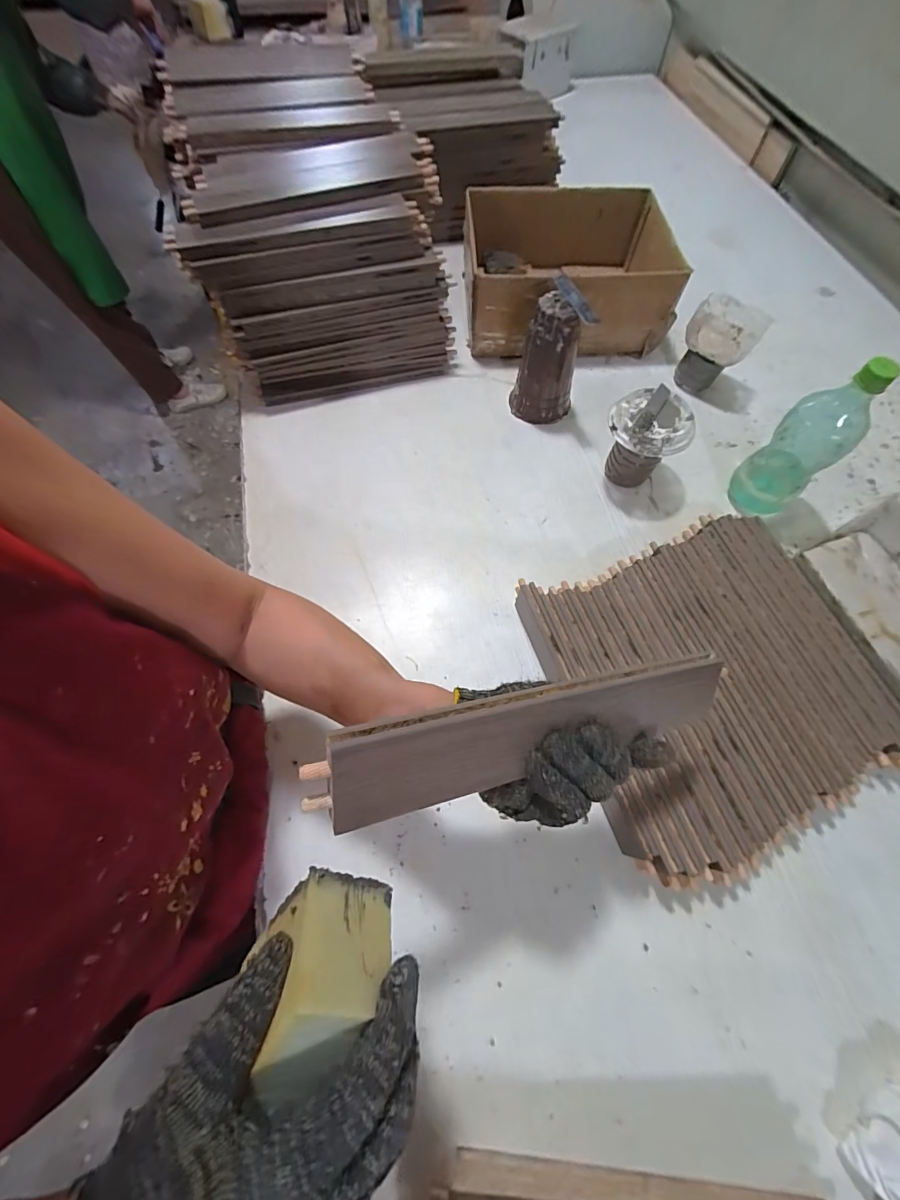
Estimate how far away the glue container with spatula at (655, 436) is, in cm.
59.9
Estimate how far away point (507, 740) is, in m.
0.27
